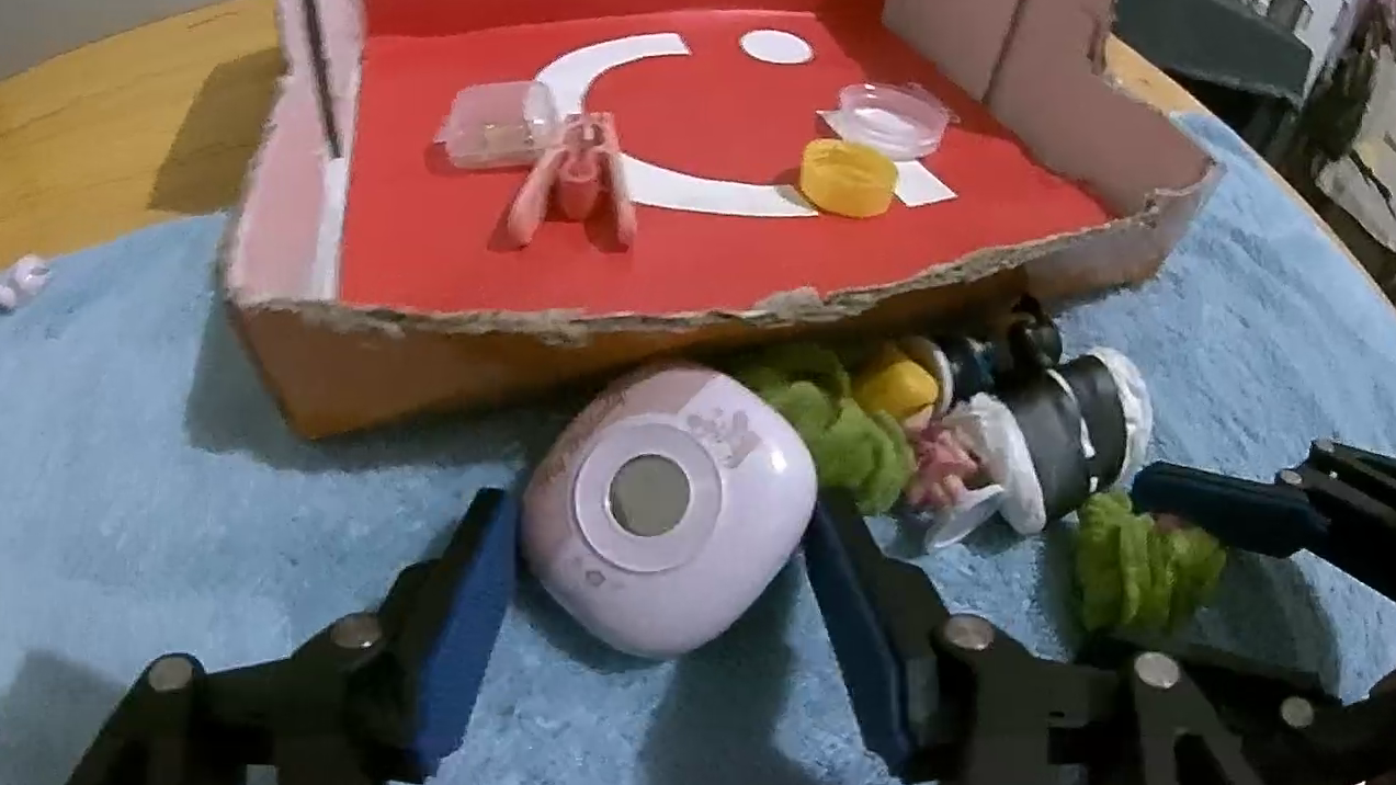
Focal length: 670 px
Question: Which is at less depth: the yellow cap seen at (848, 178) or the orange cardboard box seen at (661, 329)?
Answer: The orange cardboard box is in front.

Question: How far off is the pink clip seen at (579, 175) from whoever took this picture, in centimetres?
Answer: The camera is 18.1 cm from the pink clip seen at (579, 175).

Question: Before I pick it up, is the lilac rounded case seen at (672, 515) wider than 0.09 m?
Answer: No.

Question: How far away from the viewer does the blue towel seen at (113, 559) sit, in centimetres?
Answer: 10.5 cm, roughly.

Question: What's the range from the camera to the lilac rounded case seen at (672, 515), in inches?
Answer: The camera is 4.1 in from the lilac rounded case seen at (672, 515).

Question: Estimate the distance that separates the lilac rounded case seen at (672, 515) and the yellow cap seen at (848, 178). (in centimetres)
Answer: Estimated: 13.2 cm.

